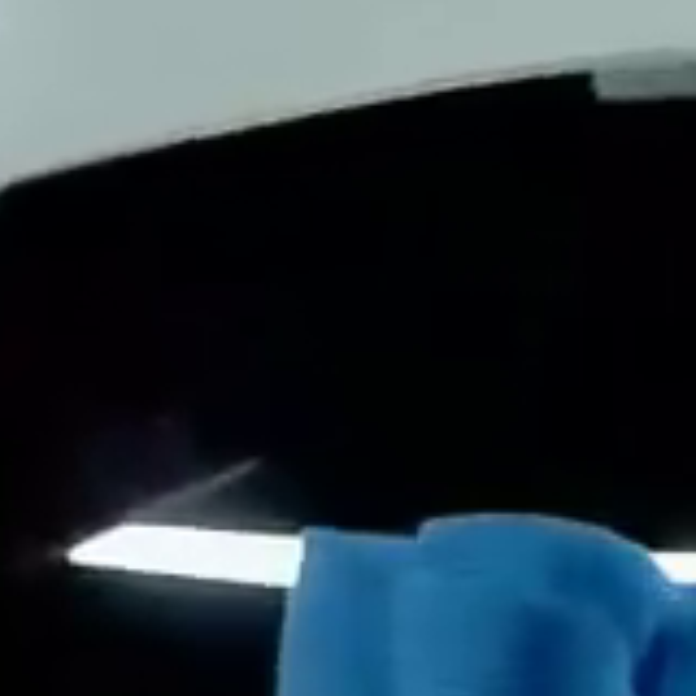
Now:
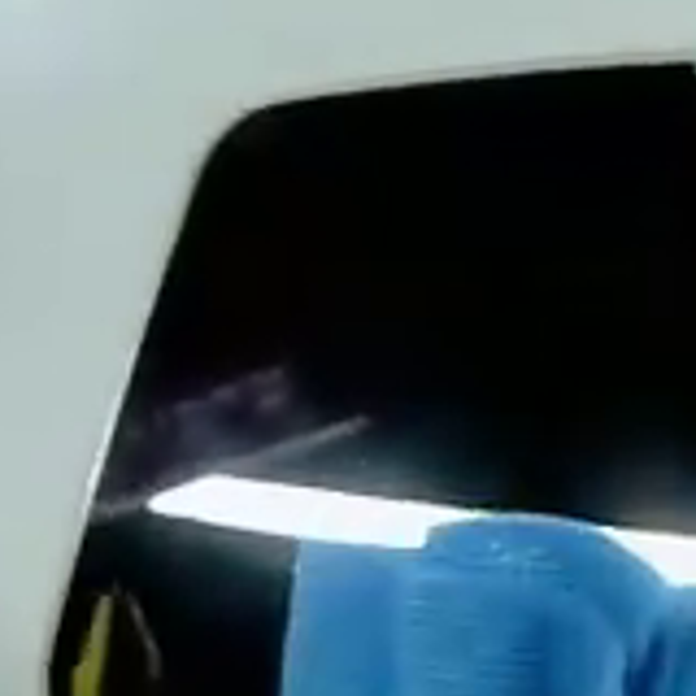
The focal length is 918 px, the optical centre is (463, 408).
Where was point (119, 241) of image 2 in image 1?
out of view
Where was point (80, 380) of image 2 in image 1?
out of view
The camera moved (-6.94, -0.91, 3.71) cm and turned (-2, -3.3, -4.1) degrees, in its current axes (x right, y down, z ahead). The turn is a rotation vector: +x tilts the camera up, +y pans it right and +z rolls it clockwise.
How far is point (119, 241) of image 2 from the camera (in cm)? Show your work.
Same point in image 1: out of view, so can't triangulate
Depth: about 22.7 cm
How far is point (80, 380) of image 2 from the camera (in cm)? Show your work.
Same point in image 1: out of view, so can't triangulate
Depth: about 21.4 cm
